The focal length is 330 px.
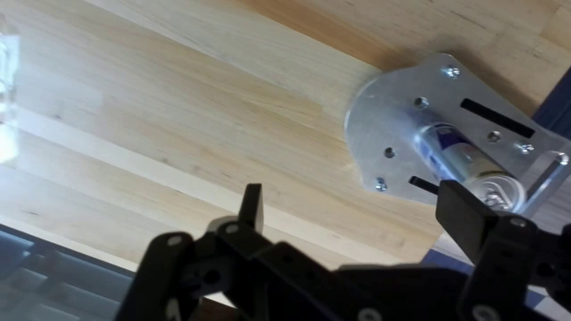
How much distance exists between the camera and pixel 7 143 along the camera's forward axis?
471 millimetres

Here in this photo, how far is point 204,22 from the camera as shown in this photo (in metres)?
0.382

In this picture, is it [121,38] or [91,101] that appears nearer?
[121,38]

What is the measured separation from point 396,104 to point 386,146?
0.181 feet

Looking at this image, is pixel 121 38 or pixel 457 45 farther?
pixel 121 38

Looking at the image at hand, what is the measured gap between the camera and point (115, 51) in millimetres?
404

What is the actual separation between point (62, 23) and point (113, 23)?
65 mm

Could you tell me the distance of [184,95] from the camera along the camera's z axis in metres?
0.421

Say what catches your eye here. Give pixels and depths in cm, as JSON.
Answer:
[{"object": "can", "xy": [455, 151], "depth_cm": 31.0}, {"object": "bright glare", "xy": [7, 89], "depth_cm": 43.6}]

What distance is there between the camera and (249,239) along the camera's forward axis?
105mm

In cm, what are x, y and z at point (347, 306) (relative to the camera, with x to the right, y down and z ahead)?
(1.3, 3.3, 7.1)

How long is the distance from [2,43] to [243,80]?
1.011ft

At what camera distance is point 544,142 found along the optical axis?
387mm

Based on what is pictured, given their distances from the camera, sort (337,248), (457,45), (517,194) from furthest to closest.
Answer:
1. (337,248)
2. (457,45)
3. (517,194)

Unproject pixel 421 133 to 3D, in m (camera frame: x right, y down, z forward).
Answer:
(0.159, -0.028, 0.389)

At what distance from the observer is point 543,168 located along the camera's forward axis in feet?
1.325

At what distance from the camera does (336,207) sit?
47.1 cm

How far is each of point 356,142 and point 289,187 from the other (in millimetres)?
118
